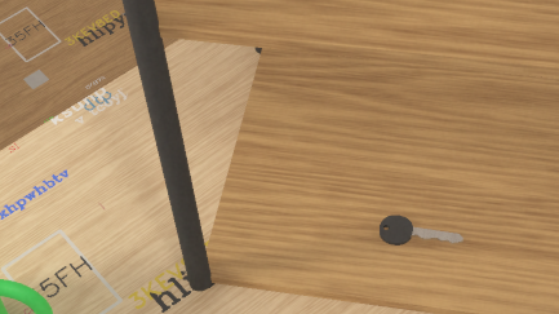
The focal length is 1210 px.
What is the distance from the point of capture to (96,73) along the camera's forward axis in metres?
1.926

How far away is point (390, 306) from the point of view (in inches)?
30.36

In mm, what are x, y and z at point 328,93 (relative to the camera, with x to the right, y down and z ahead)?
(35, -46, 874)

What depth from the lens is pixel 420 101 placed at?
864mm

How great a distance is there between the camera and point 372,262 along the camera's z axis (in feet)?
2.573

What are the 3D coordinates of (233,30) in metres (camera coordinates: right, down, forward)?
(-0.023, -0.062, 0.596)

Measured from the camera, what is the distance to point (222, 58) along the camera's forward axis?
0.911m

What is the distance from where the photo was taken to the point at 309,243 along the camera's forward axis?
2.614 feet

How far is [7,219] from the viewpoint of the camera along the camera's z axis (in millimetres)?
834

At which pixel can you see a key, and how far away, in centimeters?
(407, 230), 79.4 centimeters

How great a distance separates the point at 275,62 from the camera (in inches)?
35.25
